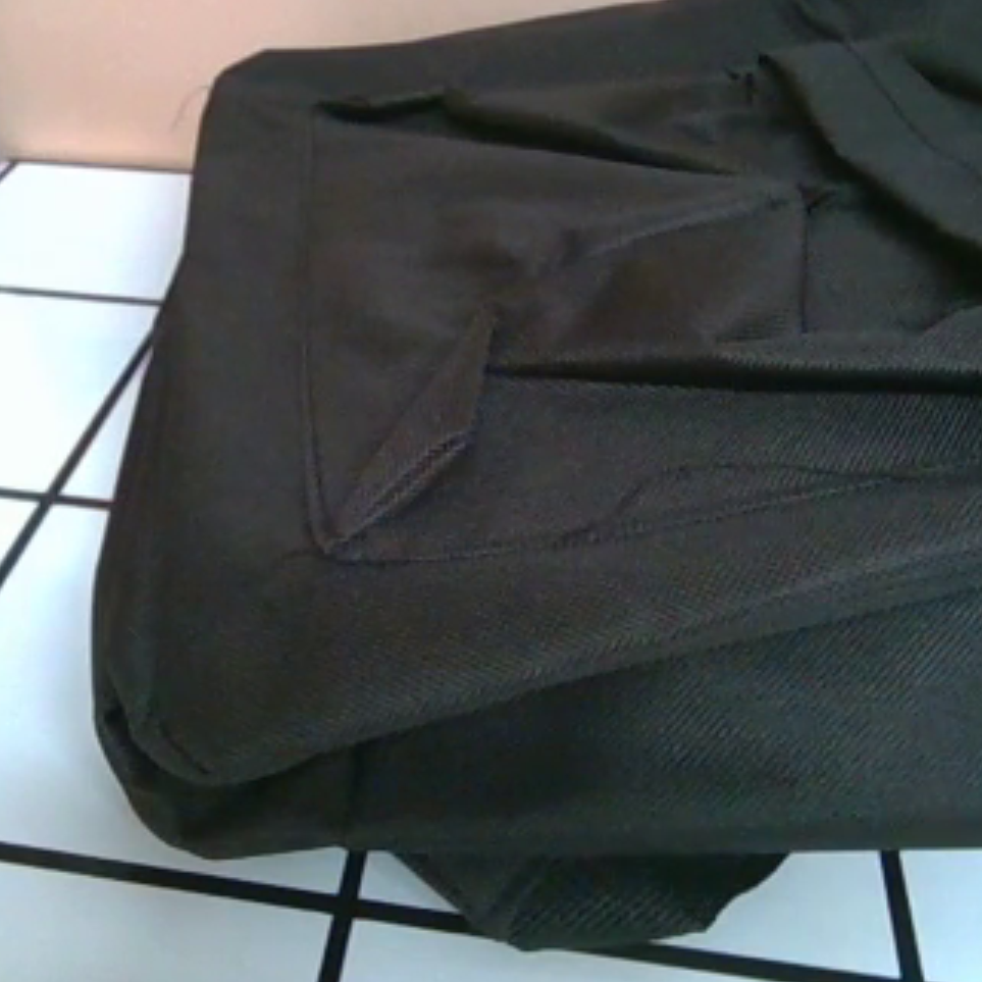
[request] In the image from the wrist camera, what shift lines the gripper up on the thin black strip seen at [356, 864], in mm? A rough figure will do.
[reply] left: 13 millimeters; down: 107 millimeters
[request] Which way is the black backpack seen at [732, 426] from the gripper, left or right?
[reply] right
[request] Report the distance the thin black strip seen at [356, 864] lies ahead of the fingertips along the gripper's heading. (in mm) A rough figure will do.
[reply] 94 millimeters
